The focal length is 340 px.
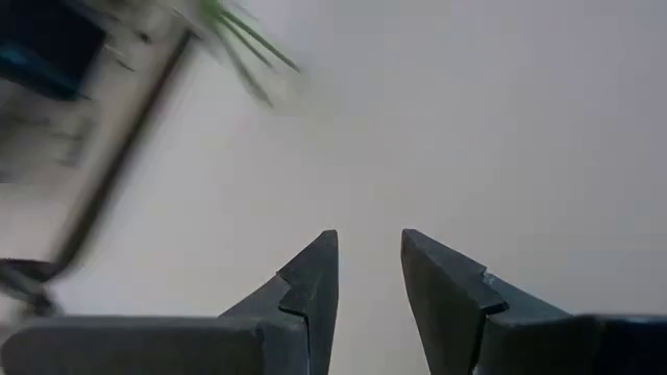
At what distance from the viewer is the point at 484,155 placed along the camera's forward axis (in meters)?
0.237

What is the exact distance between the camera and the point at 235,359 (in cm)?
3.6

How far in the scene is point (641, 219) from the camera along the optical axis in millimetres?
195

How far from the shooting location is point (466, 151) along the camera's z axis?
24.2cm

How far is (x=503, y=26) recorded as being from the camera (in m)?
0.256

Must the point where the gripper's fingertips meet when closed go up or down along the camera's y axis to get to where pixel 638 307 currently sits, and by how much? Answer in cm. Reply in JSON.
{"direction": "down", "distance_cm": 4.6}

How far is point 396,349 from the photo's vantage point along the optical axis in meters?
0.222

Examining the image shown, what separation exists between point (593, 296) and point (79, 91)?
2483 millimetres

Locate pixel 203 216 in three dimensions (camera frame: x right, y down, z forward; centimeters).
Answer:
(-12.2, 2.3, 31.1)

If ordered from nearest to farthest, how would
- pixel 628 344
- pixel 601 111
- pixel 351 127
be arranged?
pixel 628 344 → pixel 601 111 → pixel 351 127

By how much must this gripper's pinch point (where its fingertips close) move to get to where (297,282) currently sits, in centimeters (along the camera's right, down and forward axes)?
(-1.8, 0.0, -4.0)

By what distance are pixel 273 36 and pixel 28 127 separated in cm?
258.6

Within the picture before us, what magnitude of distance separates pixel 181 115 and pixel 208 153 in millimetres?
68

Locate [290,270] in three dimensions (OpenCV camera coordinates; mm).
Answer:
(-10, 18, 76)

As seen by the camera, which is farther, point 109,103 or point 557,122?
point 109,103

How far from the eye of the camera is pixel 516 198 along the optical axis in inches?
8.73

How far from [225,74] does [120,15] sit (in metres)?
2.101

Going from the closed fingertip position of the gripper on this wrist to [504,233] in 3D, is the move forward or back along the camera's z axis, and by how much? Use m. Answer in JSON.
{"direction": "forward", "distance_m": 0.109}

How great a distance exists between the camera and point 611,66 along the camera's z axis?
22.2cm

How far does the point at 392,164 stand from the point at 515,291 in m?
0.199

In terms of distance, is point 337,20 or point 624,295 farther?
point 337,20

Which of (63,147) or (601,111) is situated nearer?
(601,111)

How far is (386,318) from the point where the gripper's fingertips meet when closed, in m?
0.141

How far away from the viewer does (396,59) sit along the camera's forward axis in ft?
0.932

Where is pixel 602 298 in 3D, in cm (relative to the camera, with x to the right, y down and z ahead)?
(15.3, 6.2, 19.1)

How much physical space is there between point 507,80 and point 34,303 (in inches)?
18.91

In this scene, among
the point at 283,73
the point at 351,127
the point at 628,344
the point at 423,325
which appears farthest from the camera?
the point at 283,73
